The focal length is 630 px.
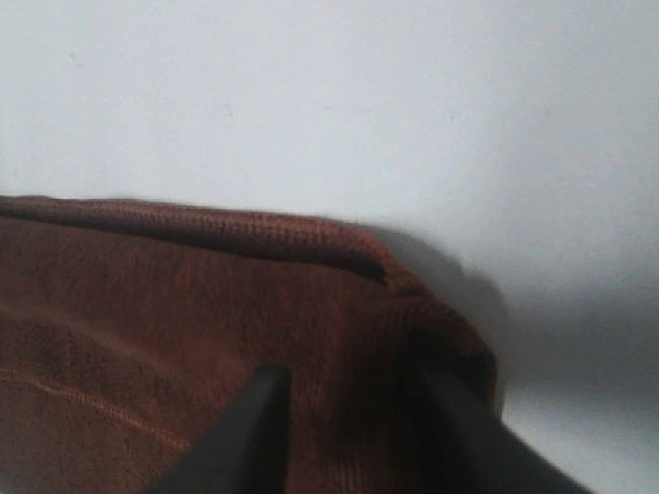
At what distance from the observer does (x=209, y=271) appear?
0.546ft

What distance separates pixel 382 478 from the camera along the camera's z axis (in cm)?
12.5

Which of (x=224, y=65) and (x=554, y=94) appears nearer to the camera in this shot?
(x=554, y=94)

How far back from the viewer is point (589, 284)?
120 millimetres

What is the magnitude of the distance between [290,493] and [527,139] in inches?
3.49

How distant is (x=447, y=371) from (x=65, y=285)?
14.0 centimetres

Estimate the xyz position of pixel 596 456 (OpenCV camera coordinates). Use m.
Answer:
(0.052, 0.041, 0.124)

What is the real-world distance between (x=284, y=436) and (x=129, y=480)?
0.112 meters

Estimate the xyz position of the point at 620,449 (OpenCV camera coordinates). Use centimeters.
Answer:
(5.5, 3.8, 12.1)

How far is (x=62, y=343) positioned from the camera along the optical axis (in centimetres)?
21.2

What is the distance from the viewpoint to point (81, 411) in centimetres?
21.5

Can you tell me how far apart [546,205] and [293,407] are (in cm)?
6.5

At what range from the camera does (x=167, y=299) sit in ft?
0.568

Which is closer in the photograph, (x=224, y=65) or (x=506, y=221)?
(x=506, y=221)

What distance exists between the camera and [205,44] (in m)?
0.179

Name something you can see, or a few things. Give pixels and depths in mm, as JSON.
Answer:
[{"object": "lifted towel", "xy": [126, 329], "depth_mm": 184}]

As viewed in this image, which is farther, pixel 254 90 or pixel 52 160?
pixel 52 160

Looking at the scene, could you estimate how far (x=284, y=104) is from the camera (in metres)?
0.164
